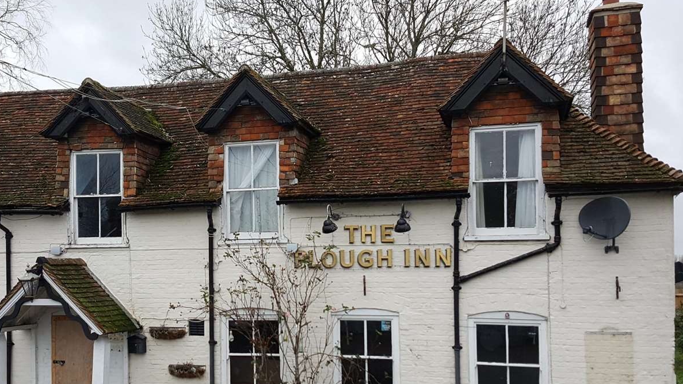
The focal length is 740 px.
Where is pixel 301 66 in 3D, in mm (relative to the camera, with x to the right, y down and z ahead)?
(-1453, -4502, 26709)

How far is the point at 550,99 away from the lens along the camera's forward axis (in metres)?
12.0

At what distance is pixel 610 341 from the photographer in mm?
11601

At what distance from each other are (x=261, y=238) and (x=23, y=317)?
4.73 meters

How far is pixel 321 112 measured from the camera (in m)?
14.8

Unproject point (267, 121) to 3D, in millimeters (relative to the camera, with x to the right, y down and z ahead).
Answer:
(-1329, -1260, 13225)

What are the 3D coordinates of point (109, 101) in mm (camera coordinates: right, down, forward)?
(-4301, -1680, 13423)

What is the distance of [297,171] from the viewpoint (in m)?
13.2

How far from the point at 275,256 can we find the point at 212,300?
1.43 meters

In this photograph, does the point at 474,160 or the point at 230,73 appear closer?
the point at 474,160

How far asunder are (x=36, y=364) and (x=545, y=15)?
20075 millimetres

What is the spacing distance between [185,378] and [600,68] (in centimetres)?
904

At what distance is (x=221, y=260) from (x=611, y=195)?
656cm

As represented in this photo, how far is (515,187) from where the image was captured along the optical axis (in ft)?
40.4

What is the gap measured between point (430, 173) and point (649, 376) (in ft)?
15.0

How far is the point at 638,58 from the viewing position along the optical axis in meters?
12.9

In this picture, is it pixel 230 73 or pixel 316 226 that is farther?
pixel 230 73

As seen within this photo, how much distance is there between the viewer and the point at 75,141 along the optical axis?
45.5 ft

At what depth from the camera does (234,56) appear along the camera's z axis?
26239 mm

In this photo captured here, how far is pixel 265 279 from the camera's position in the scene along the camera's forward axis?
12837 millimetres

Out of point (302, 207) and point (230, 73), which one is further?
point (230, 73)
